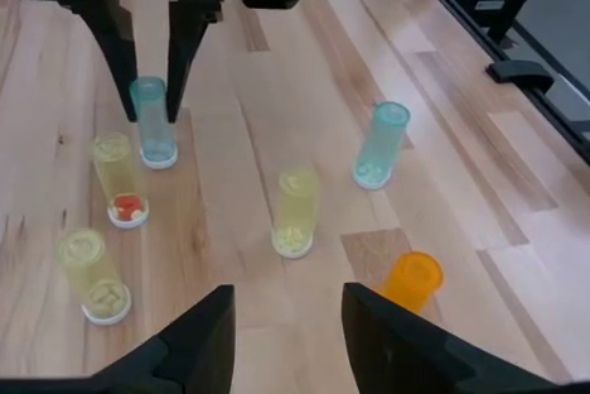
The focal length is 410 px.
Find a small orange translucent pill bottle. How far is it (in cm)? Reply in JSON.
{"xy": [414, 279], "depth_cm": 19.1}
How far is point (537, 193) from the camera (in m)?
0.313
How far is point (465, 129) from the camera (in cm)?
35.3
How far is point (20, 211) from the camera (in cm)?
27.2
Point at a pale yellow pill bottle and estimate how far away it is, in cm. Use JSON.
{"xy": [92, 273], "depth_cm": 19.4}
